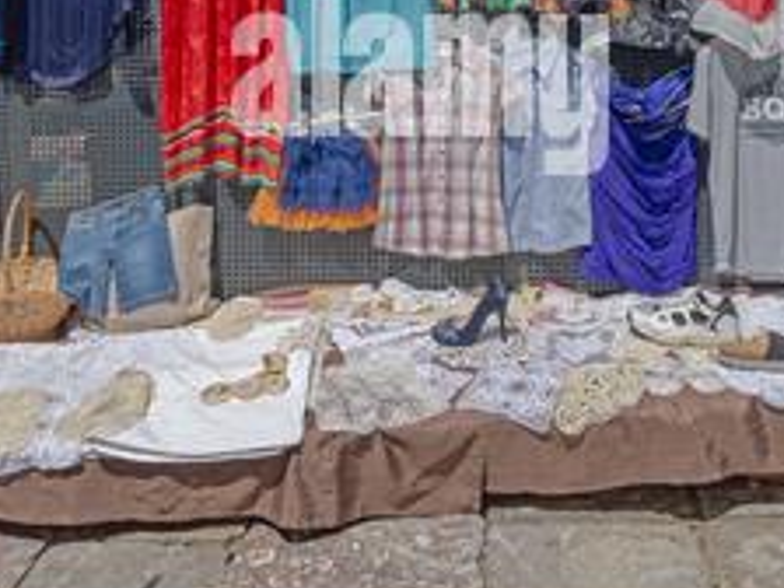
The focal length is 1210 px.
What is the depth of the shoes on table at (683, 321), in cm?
409.4
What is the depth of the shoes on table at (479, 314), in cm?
417.6
